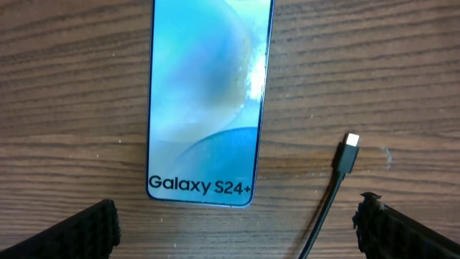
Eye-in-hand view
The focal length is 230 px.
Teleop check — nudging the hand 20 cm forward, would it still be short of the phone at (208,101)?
nope

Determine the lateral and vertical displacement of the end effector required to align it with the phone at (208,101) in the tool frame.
1.3 cm left / 2.3 cm up

